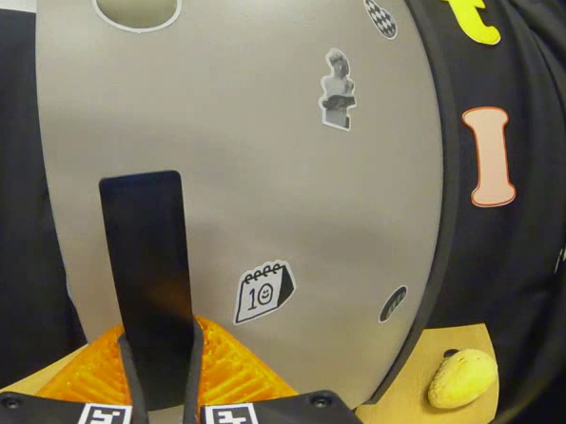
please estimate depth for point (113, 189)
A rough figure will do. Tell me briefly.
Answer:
In this image, the depth of point (113, 189) is roughly 4 inches.
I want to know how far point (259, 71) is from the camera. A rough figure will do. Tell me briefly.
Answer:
In this image, the depth of point (259, 71) is roughly 6 inches.
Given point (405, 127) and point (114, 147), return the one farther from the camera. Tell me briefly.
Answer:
Of the two, point (405, 127) and point (114, 147), the farther is point (405, 127).
